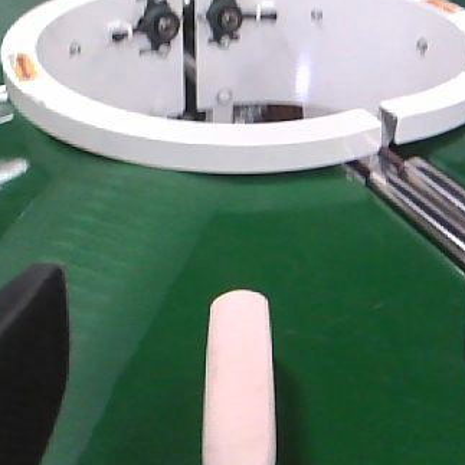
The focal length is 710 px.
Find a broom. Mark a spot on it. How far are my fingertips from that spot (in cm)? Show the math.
Where the fingertips would meet: at (264, 307), depth ≈ 12.0 cm
Broom: at (239, 393), depth ≈ 38.6 cm
Ahead = object depth − fingertip depth = 38.6 − 12.0 = 26.6 cm
Right of the fingertips ≈ -1.3 cm
Down from the fingertips ≈ 11.3 cm
Straight-line distance = √(ahead² + right² + down²) = √(26.6² + (-1.3)² + 11.3²) = 28.9 cm
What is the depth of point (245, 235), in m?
0.607
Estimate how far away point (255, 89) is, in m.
1.244
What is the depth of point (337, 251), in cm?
59.4
